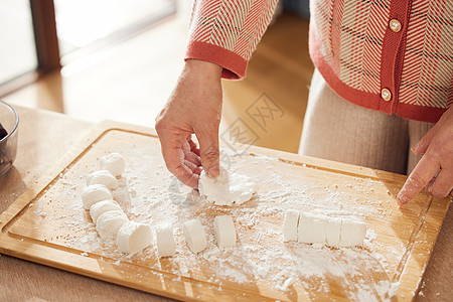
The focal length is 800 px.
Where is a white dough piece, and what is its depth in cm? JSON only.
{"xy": [227, 188], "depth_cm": 90.9}
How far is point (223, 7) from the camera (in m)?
0.86
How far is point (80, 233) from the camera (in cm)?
85.8
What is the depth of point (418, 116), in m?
0.95
